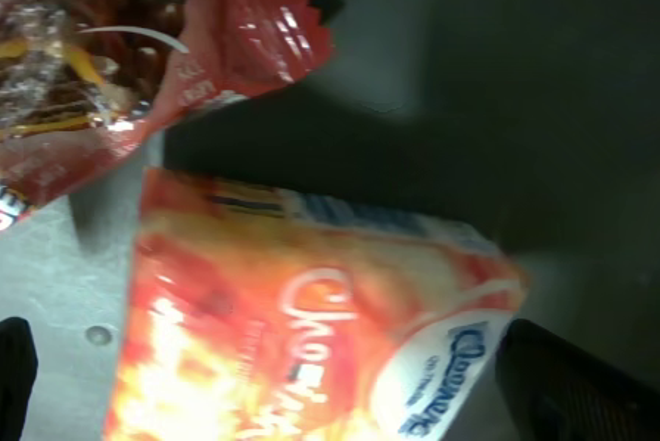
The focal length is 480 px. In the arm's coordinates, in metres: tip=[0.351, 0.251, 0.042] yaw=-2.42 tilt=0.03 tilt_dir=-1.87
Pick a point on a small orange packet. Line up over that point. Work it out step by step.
Small orange packet: at (323, 307)
Going straight down, the gripper lands at: (258, 345)
Error right in the image: about 0.011 m
Error up in the image: about 0.016 m
Image right, in the arm's axes = (cos(yaw), sin(yaw)) = (cos(-2.42), sin(-2.42)) = (-0.751, -0.661)
Image up, in the arm's axes = (-sin(yaw), cos(yaw)) = (0.661, -0.751)
Move = error right * image right + error up * image up = 0.011 * (-0.751, -0.661) + 0.016 * (0.661, -0.751) = (0.002, -0.019) m
Goal = tip + move = (0.351, 0.251) + (0.002, -0.019) = (0.353, 0.232) m
Length of the move = sqrt(0.002^2 + (-0.019)^2) = 0.019 m
Lined up to begin with (within 0.02 m)? 0.019 < 0.02, so yes
